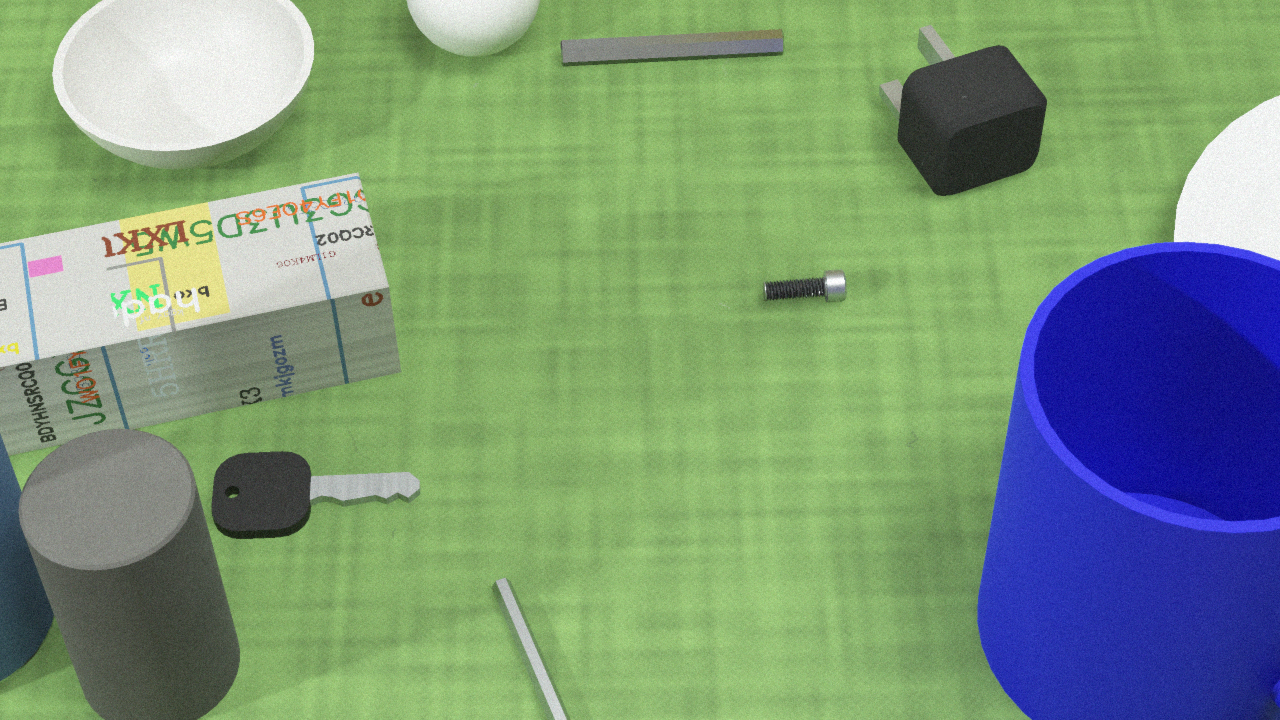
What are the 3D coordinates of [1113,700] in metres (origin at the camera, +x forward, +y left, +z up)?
(0.554, -0.113, -0.082)

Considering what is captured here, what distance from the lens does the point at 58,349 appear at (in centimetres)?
61.5

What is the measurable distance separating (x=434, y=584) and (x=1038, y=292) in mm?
198

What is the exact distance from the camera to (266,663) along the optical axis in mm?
596

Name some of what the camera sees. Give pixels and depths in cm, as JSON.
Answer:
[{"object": "bowl", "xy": [183, 77], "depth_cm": 73.1}, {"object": "plug", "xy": [966, 115], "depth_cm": 67.4}]

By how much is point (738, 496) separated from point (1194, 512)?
12.2 cm

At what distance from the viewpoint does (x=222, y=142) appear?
68.1 centimetres

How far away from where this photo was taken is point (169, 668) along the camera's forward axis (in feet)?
1.85

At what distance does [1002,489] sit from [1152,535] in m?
0.06

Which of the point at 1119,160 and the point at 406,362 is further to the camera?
the point at 1119,160

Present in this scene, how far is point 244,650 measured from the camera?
0.60m

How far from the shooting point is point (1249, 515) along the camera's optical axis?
0.61 m

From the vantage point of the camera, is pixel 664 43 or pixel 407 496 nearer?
pixel 407 496

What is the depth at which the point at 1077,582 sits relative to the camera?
0.53 m

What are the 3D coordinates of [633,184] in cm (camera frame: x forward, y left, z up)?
(70.4, 0.2, 5.3)

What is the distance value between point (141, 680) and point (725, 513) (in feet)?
0.53

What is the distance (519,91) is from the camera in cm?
73.1

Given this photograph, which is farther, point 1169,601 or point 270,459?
point 270,459
